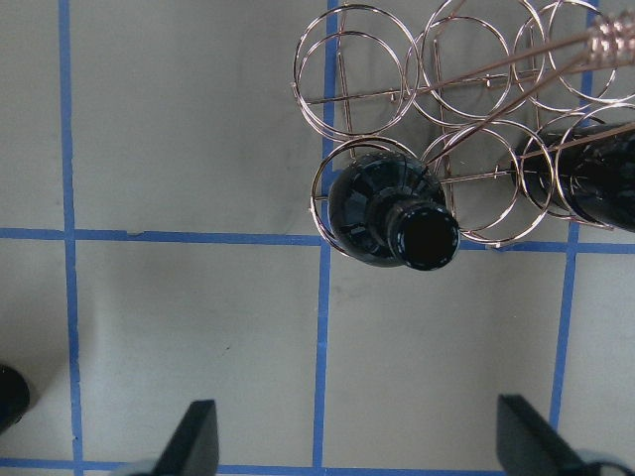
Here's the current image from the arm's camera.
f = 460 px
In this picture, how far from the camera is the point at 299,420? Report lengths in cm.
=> 46.2 centimeters.
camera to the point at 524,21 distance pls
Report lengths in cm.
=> 41.5 centimeters.
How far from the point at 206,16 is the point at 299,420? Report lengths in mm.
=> 396 millimeters.
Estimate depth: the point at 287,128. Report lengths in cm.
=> 42.6 centimeters.
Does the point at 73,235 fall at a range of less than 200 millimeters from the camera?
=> No.
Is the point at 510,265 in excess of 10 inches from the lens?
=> Yes.
